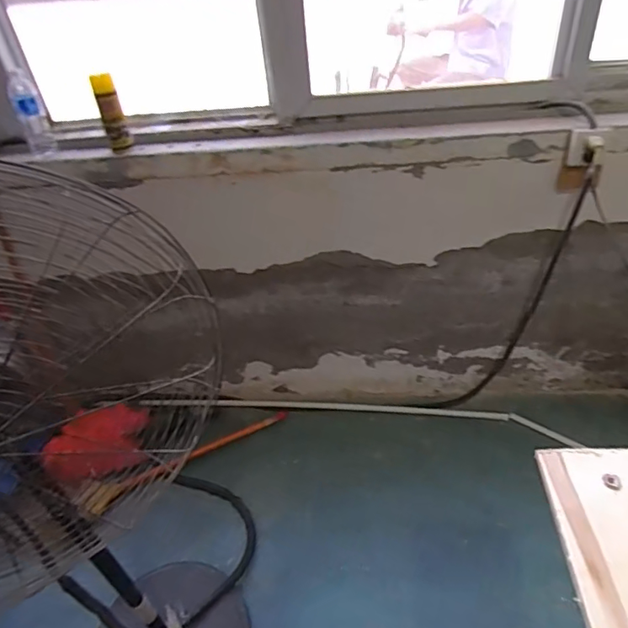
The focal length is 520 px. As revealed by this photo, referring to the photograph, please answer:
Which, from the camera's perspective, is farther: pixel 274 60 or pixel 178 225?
pixel 178 225

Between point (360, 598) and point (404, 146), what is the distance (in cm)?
124.1

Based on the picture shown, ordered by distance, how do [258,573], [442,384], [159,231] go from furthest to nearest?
1. [442,384]
2. [258,573]
3. [159,231]

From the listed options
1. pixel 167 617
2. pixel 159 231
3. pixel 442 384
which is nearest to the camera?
pixel 159 231

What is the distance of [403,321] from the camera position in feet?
5.633

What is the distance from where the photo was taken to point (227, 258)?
1.557m

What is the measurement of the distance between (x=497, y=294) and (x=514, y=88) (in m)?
0.591

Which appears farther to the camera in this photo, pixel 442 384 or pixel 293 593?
pixel 442 384

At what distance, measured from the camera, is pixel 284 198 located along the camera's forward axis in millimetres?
1446

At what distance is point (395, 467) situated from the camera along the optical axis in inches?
68.85

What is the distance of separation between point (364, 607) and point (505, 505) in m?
0.511

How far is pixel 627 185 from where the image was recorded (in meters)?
1.341

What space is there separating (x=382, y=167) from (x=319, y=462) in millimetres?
1002

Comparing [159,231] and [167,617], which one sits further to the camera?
[167,617]

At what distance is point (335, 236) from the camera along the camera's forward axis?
4.994ft

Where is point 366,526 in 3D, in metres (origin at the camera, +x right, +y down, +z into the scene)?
(0.163, 0.661, 1.615)

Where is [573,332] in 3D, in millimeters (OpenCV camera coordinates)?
(858, 62, 1717)

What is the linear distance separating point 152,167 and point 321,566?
1.227m

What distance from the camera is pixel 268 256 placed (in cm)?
158.0

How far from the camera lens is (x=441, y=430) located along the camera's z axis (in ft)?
5.903

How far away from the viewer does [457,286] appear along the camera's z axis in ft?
5.278

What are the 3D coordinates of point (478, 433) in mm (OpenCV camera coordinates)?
(552, 402, 1742)

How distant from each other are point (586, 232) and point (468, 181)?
0.372 m
